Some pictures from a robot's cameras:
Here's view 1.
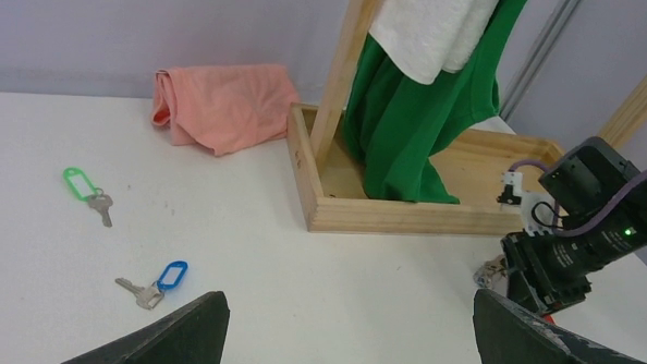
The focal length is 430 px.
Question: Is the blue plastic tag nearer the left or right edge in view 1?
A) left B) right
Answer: A

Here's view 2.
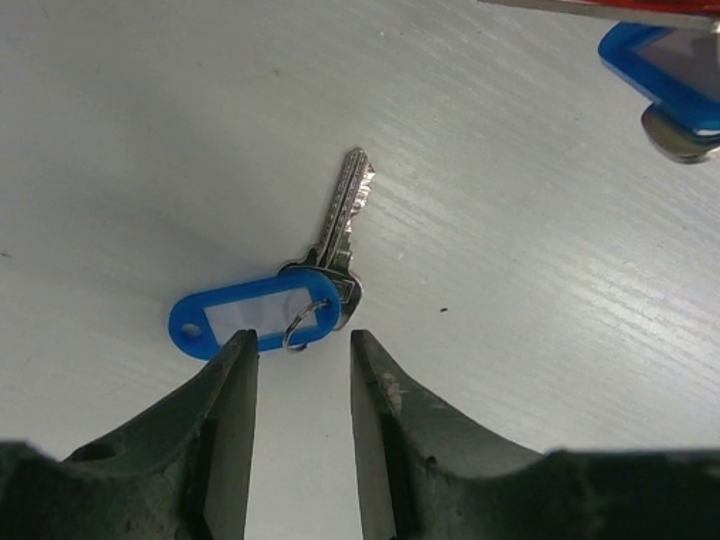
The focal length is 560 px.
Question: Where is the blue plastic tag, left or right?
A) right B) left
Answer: B

